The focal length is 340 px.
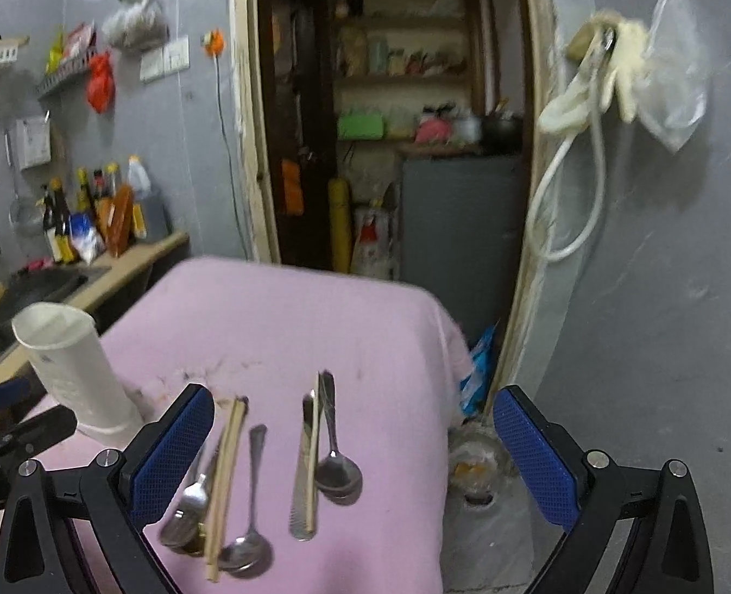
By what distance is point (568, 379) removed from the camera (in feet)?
2.44

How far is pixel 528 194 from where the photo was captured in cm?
74.5

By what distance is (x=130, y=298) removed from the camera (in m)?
0.71

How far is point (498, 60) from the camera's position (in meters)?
1.31

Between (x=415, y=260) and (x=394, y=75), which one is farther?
(x=394, y=75)

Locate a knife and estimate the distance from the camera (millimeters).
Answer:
(303, 471), 254 millimeters

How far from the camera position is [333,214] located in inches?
69.41

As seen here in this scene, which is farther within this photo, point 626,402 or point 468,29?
point 468,29

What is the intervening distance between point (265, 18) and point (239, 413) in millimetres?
914

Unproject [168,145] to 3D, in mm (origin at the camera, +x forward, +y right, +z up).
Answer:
(721, -527, 407)

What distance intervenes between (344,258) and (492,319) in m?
0.92

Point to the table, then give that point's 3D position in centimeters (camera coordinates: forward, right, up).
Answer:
(403, 525), at (21.1, 3.1, -17.4)

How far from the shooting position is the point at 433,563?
190 mm

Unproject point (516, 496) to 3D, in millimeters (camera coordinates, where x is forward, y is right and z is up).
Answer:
(828, 475, -620)

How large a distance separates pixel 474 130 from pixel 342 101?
0.99 meters

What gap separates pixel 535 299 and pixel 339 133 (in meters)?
1.43

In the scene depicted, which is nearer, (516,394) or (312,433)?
(516,394)

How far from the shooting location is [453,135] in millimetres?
1238

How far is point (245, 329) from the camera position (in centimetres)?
43.6

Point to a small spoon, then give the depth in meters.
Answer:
(334, 449), 0.275 meters
